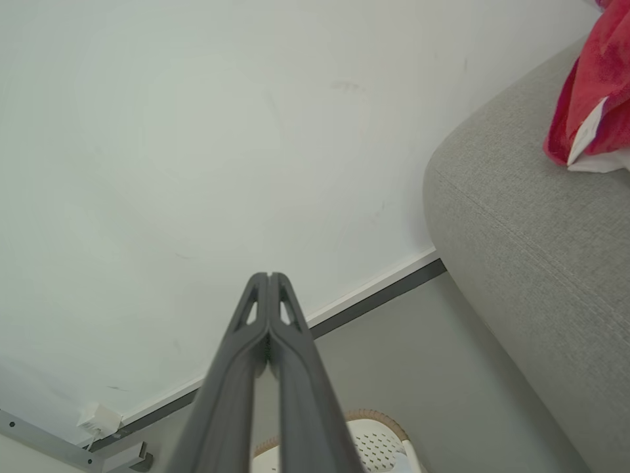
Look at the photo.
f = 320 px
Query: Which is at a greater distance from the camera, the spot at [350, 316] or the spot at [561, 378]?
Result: That's the spot at [350, 316].
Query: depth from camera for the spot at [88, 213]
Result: Depth: 56.3 centimetres.
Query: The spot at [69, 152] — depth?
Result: 50.6 centimetres.
